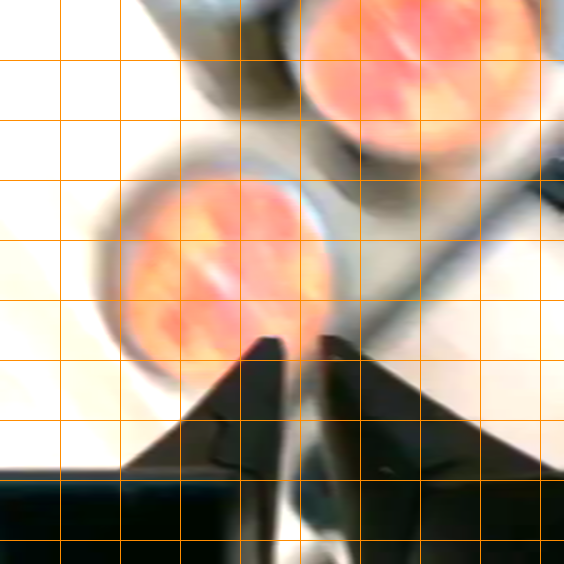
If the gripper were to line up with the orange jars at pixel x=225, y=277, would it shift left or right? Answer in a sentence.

It's left for the orange jars at pixel x=225, y=277.

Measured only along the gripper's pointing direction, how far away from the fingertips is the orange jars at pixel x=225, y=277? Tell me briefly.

About 6.3 centimeters, forward only.

